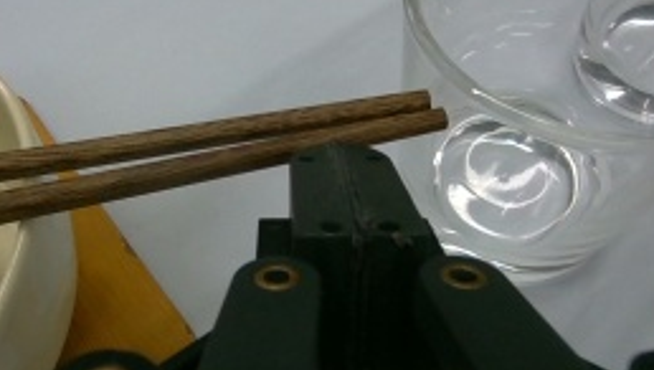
point (x=586, y=312) depth from viewpoint:
16.3 cm
point (x=290, y=84)–point (x=368, y=3) distance:
5.3 cm
distant one of point (x=26, y=318), point (x=11, y=226):
point (x=11, y=226)
point (x=97, y=186) observed depth:
9.1 cm
deeper of point (x=368, y=3) and point (x=158, y=259):
point (x=368, y=3)
point (x=290, y=84) depth:
20.8 cm
